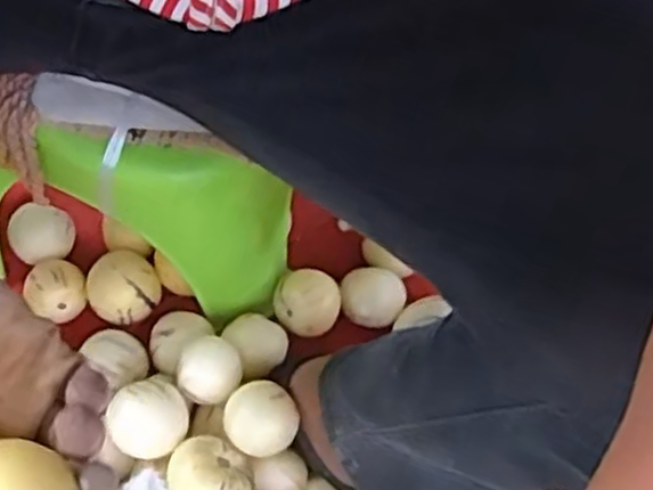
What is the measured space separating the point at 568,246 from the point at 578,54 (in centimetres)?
6.9

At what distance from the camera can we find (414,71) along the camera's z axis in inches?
13.77

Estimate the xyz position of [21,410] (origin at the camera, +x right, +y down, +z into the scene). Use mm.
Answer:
(-138, 74, 361)

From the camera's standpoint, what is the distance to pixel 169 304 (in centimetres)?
64.3

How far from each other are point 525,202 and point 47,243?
1.433 ft

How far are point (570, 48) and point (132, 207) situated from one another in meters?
0.298

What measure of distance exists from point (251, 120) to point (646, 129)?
0.166 metres

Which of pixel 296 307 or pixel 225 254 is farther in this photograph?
pixel 296 307

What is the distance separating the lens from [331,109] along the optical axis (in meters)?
0.364

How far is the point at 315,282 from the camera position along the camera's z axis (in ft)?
2.112

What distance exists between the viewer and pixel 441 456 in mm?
403

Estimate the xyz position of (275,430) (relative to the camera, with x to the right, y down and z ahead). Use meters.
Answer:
(-0.034, 0.123, 0.545)

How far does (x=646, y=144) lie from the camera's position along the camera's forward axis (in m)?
0.285

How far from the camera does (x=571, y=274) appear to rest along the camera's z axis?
0.949 ft

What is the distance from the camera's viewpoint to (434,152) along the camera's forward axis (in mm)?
340

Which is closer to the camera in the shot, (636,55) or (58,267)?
(636,55)

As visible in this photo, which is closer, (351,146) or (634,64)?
(634,64)

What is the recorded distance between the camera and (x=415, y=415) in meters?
0.408

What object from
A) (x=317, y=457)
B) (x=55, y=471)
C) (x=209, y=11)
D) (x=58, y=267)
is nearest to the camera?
(x=209, y=11)

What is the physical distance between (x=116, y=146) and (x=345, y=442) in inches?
8.86

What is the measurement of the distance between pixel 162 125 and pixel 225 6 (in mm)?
226

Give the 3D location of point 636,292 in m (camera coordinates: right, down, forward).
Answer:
(0.096, 0.016, 0.270)

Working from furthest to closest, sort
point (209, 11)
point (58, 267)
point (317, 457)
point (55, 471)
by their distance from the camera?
point (58, 267), point (317, 457), point (55, 471), point (209, 11)
